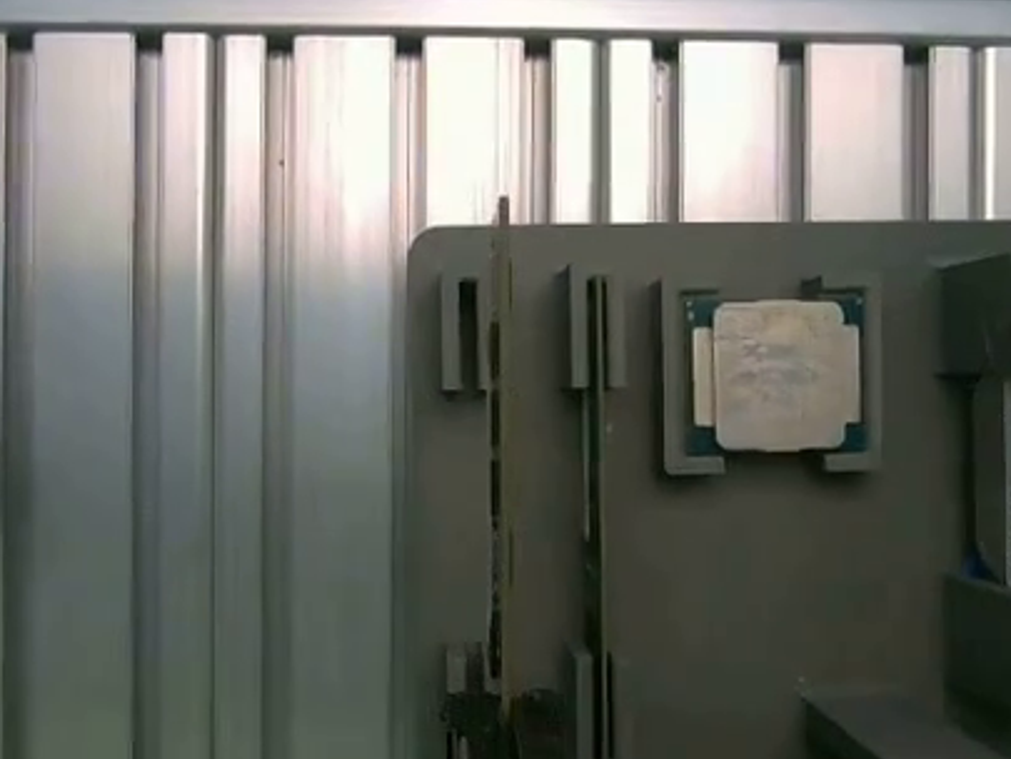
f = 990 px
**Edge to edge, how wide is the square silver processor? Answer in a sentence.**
Edge to edge, the square silver processor spans 49 millimetres.

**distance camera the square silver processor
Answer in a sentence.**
From the look of it, the square silver processor is 283 millimetres from the camera.

